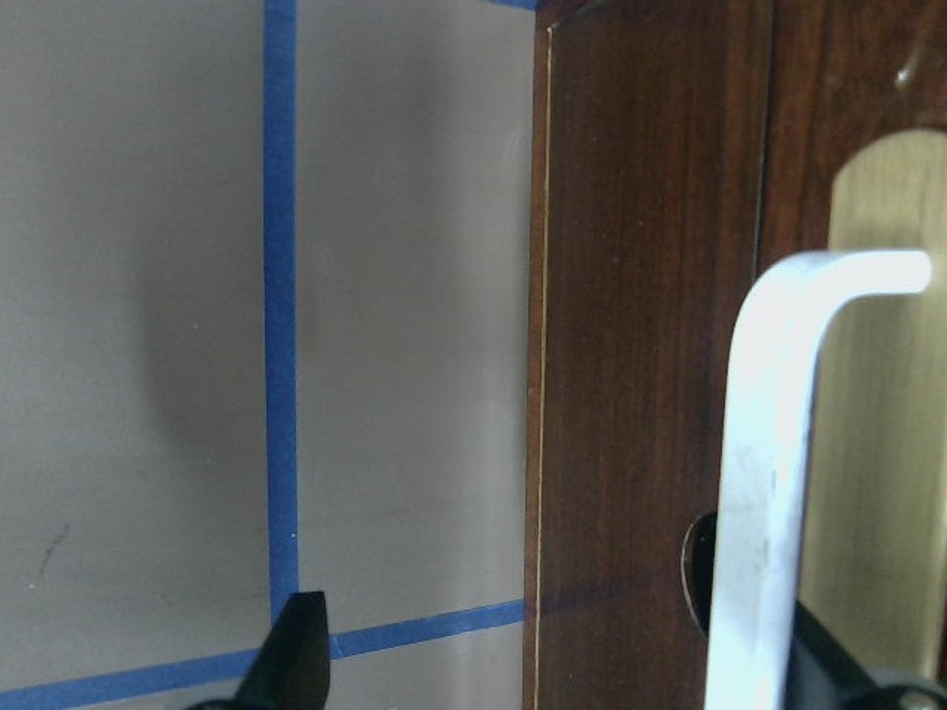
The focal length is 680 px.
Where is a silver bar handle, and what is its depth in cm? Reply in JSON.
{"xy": [762, 474], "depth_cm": 11.5}
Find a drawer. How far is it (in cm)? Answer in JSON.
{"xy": [873, 89], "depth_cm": 13.2}
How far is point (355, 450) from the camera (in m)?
0.249
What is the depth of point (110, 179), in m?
0.208
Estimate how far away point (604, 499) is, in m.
0.226
